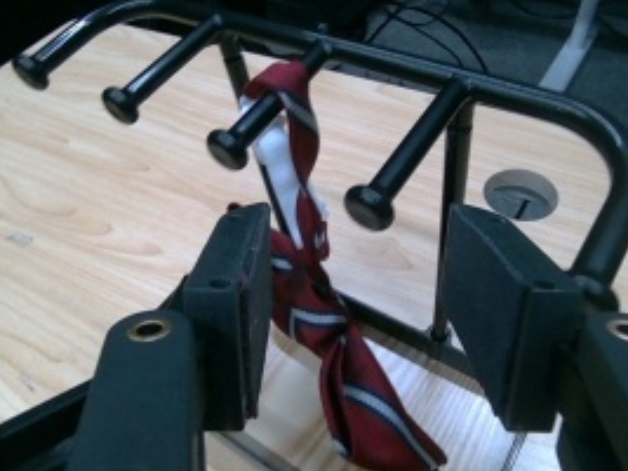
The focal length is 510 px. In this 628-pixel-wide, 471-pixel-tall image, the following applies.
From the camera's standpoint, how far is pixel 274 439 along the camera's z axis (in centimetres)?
26.1

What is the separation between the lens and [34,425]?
6.5 centimetres

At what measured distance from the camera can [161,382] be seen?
61mm

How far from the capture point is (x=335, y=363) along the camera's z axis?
0.593 feet

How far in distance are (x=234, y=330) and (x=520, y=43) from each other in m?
1.730

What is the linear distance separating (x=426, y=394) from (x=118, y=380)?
9.03 inches

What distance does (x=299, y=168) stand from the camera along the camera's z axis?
0.163m

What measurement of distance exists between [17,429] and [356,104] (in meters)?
0.406

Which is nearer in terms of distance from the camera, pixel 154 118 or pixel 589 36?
pixel 154 118

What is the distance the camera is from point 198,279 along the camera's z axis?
0.078m

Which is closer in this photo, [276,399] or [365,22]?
[276,399]

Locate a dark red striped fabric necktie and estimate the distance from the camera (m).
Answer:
(314, 300), 0.188 m

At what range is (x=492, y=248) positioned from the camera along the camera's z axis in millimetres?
85

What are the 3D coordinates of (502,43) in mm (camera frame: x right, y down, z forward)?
(585, -596, 1570)

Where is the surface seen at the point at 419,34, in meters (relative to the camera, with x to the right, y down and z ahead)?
(0.345, -0.655, 1.650)

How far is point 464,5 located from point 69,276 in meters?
1.737

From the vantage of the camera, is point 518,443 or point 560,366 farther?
point 518,443

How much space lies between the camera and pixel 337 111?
43.5 cm
